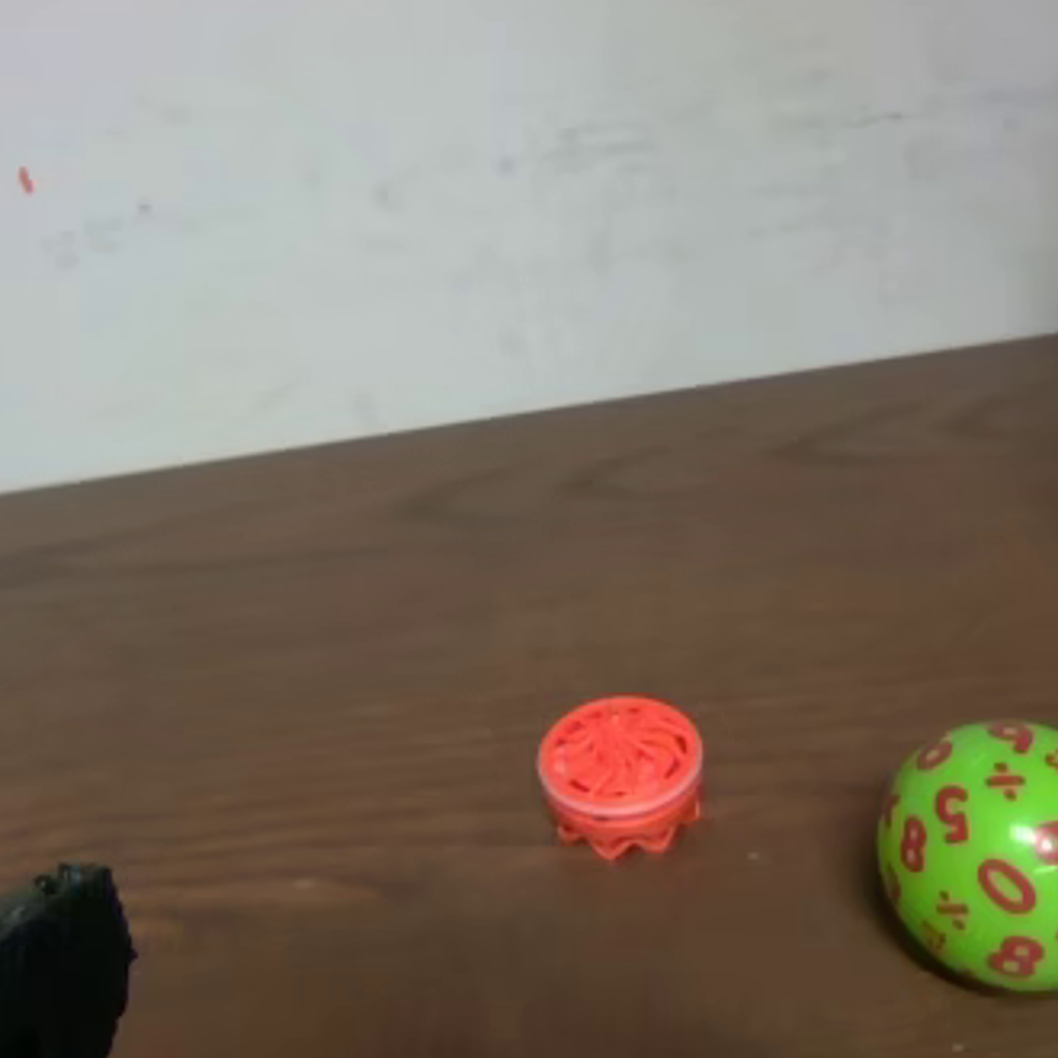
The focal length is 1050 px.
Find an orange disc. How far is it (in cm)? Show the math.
Pixel: (617, 758)
Endpoints: (540, 777), (700, 777)
Size in pixels = 700 - 540 = 160 px
True size ≈ 4.9 cm
Distance = focal length * true size / size in pixels = 1050 * 4.9 / 160 = 32.2 cm
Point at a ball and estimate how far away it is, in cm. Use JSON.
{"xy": [1017, 838], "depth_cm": 23.5}
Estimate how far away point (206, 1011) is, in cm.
28.7
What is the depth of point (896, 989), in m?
0.27
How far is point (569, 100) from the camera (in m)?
0.53
